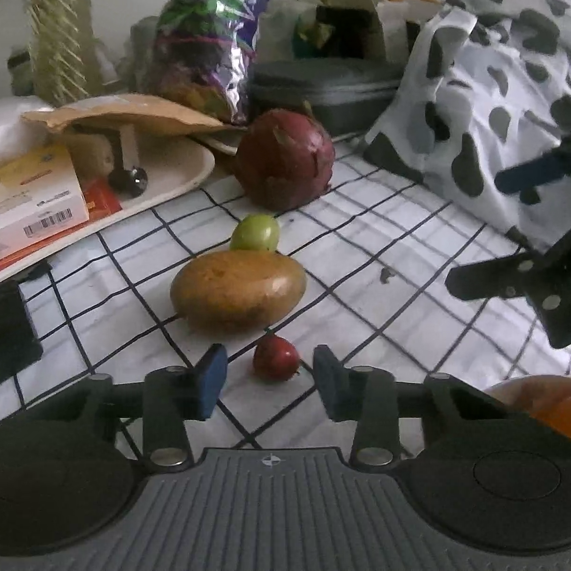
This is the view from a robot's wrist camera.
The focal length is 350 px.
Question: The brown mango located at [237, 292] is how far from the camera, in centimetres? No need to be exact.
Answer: 17

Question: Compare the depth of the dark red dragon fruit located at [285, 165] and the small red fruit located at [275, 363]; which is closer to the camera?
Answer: small red fruit

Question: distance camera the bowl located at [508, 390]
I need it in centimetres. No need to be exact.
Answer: 13

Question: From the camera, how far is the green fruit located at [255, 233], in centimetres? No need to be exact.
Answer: 21

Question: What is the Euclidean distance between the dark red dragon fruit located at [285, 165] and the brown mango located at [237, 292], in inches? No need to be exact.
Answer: 4

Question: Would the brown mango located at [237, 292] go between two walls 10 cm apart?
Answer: yes

